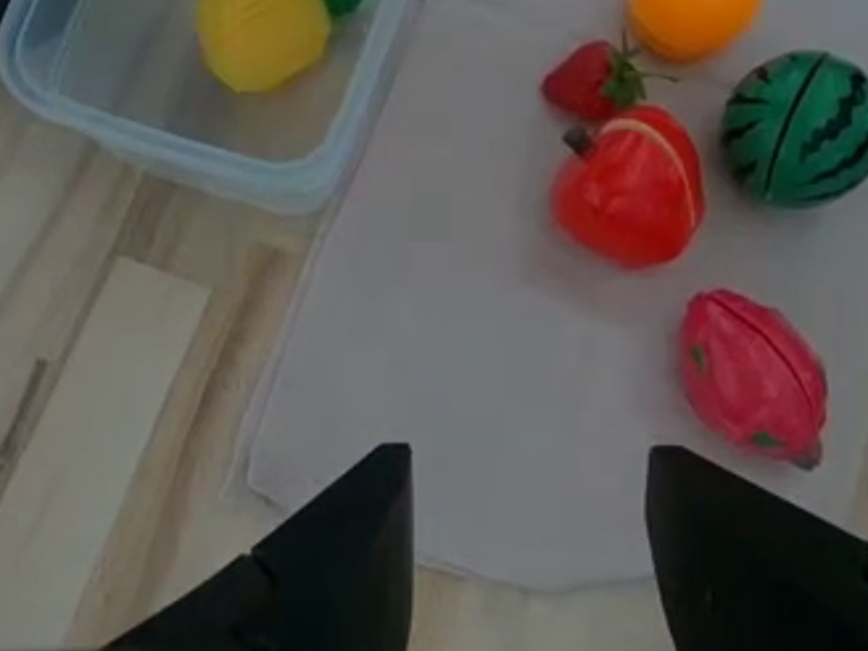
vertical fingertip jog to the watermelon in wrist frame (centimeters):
up: 2
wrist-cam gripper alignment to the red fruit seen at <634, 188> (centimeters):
right: 6, then up: 0
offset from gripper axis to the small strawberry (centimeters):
right: 4, then up: 4
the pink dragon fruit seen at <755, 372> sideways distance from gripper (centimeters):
right: 10
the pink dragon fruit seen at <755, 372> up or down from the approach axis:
down
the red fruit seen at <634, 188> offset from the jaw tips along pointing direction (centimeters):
23
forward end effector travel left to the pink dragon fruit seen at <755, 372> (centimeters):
20
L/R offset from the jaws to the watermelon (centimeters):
right: 12
